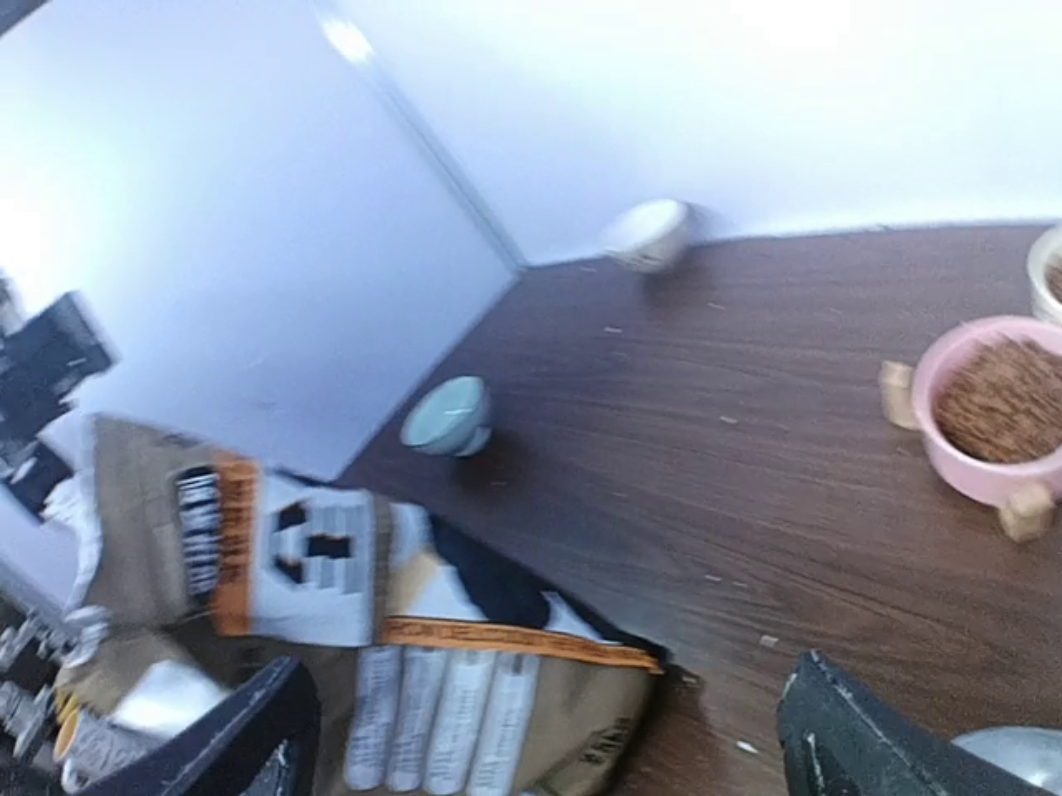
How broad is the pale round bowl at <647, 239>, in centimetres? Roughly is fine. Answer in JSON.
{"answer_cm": 12}

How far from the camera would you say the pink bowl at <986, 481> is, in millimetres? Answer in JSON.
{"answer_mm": 240}

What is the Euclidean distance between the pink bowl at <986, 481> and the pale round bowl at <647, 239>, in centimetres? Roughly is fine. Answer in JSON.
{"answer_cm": 51}

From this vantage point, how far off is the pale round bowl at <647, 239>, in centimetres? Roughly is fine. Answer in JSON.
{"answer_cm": 68}

